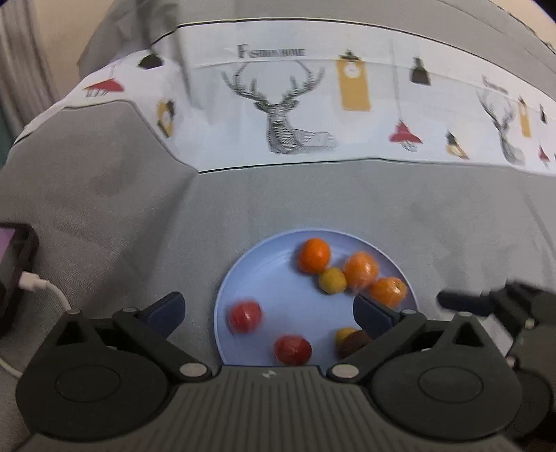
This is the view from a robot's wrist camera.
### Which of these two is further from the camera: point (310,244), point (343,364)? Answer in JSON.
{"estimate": "point (310,244)"}

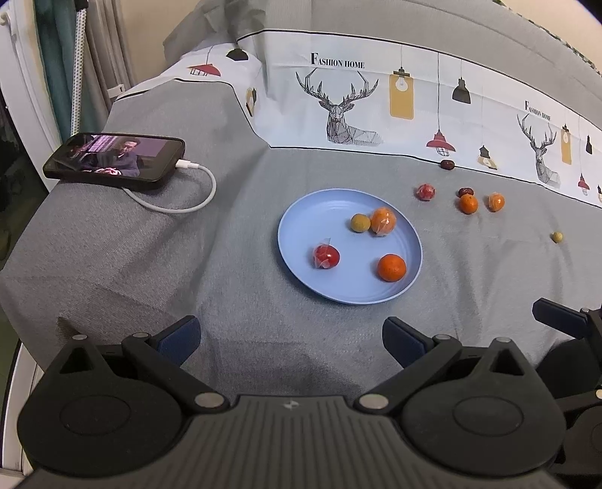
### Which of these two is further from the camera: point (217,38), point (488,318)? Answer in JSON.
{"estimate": "point (217,38)"}

